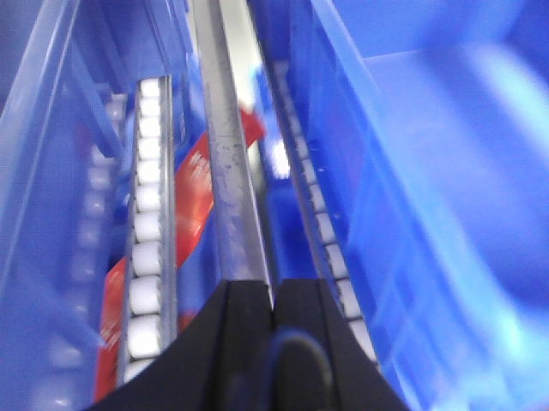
Would the surface at (340, 268) be more than 510 millimetres from the camera in this shot? Answer yes or no.

No

Would the surface at (165, 45) be more than 200 millimetres from the camera in this shot? Answer yes or no.

Yes

Would the surface at (499, 18) be more than 400 millimetres from the camera in this shot? Answer yes or no.

Yes

